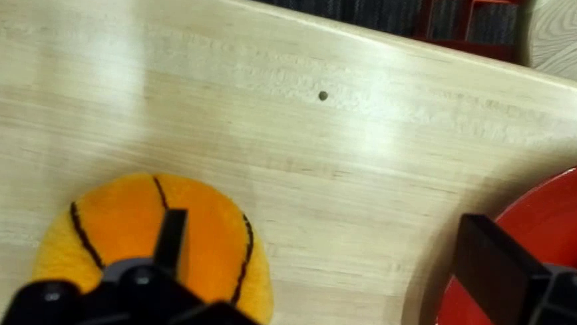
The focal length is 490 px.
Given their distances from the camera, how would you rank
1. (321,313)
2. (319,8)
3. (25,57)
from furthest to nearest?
(319,8)
(321,313)
(25,57)

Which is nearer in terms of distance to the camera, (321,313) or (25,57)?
(25,57)

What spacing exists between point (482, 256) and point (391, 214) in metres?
0.21

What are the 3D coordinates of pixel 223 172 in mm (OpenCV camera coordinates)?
(-44, 7, 325)

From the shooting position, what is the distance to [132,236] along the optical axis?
0.23 meters

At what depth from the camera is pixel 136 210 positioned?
24.5 centimetres

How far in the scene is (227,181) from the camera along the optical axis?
0.33 metres

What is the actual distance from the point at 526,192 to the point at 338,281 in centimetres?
14.3

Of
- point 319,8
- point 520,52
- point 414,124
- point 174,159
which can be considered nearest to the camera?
point 174,159

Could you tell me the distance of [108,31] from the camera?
0.28 m

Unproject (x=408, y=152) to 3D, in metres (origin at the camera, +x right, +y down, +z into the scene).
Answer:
(0.082, -0.007, 0.350)

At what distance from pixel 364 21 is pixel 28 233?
114.4 cm

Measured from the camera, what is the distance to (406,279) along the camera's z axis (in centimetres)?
38.0

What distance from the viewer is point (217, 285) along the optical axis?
0.24m

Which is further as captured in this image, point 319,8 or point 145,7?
point 319,8

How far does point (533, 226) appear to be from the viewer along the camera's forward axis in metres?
0.37

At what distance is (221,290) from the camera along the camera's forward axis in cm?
23.9

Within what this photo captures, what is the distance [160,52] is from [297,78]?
88mm

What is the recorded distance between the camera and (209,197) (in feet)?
0.90

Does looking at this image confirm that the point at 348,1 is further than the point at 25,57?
Yes

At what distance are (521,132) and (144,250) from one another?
0.28m

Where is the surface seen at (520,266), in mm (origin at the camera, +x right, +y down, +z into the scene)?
(59, 27, 132)

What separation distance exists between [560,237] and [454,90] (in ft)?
0.47
